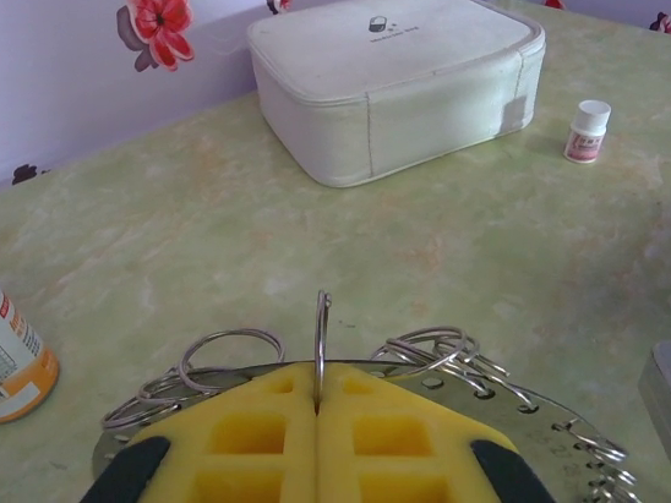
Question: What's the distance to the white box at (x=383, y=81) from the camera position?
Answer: 406 mm

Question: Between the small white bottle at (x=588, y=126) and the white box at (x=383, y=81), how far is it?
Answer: 182 mm

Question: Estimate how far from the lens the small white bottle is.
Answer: 413 mm

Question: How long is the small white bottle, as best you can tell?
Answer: 55 mm

